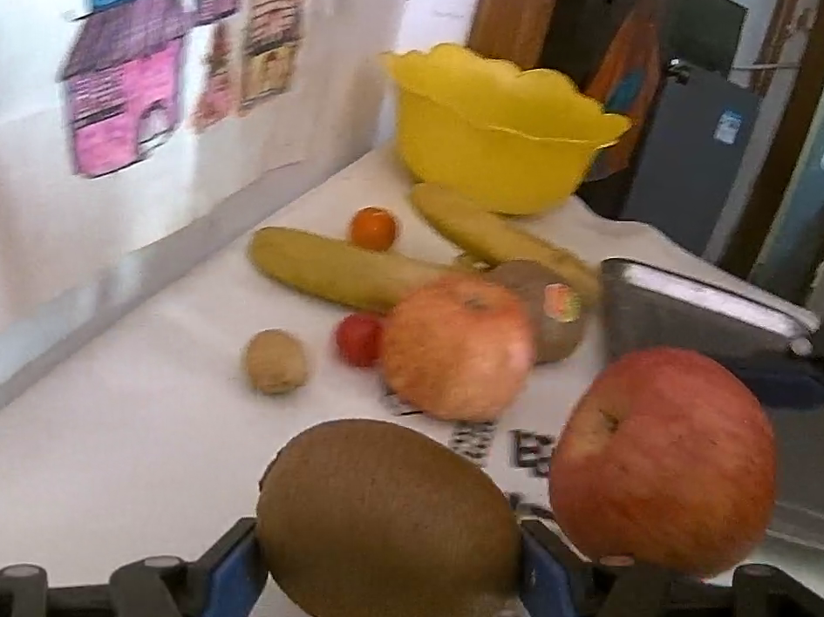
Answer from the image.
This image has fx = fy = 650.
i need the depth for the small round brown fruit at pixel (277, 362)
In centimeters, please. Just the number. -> 25.3
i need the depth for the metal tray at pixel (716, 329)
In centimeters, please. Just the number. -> 44.0
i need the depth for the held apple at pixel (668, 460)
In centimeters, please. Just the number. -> 14.9
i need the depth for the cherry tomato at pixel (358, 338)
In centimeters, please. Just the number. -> 29.0
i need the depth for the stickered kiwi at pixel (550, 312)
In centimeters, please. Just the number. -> 31.5
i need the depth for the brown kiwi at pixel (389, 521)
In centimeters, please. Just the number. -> 12.5
